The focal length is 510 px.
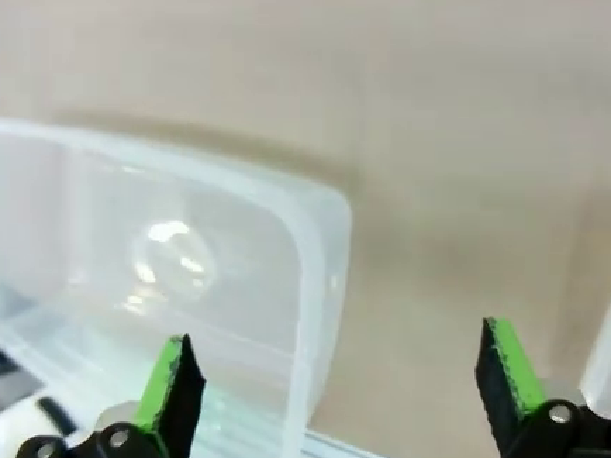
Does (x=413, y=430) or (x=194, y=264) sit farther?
(x=194, y=264)

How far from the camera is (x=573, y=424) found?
0.304ft

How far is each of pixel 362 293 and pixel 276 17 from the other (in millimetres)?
192

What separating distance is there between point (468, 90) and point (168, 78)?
221 mm

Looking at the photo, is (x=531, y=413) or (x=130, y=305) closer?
(x=531, y=413)

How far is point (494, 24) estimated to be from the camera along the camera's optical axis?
0.258m

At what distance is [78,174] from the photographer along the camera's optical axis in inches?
17.37

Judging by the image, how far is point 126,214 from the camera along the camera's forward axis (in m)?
0.423

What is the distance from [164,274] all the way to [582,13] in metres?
0.362

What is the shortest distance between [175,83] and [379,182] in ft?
0.566

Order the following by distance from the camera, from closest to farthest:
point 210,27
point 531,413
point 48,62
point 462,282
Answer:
1. point 531,413
2. point 462,282
3. point 210,27
4. point 48,62

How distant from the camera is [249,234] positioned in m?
0.368

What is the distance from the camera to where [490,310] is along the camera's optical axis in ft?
0.991

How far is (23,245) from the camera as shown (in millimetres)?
516

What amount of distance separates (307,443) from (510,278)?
0.728 feet

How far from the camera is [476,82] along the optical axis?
0.890 feet

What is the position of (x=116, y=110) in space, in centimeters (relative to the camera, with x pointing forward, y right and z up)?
(40.1, -15.9, 9.8)

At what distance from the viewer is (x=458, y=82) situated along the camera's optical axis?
0.276 metres

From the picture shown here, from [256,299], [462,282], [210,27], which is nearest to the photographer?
[462,282]

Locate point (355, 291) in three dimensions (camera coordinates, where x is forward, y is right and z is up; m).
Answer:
(0.341, 0.034, -0.042)

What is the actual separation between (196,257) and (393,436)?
205 mm

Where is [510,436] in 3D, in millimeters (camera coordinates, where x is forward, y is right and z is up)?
(107, 48, -49)

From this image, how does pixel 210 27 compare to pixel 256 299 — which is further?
pixel 256 299
